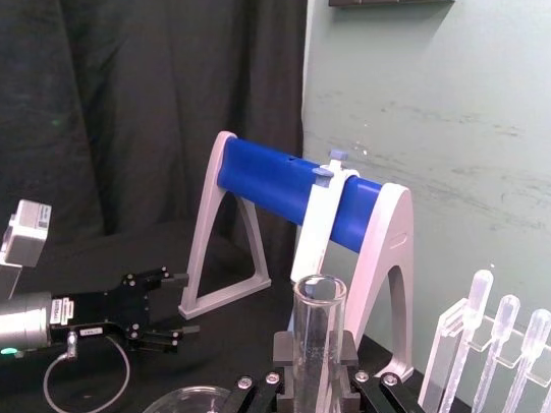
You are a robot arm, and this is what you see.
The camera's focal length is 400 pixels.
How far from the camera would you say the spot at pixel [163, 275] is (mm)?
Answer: 499 mm.
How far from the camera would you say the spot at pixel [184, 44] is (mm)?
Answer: 822 mm.
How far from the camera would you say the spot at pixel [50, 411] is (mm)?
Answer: 451 mm.
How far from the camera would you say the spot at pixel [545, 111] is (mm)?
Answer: 603 mm.
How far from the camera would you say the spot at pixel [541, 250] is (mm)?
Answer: 651 mm.
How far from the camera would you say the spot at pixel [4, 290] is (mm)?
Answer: 358 mm.
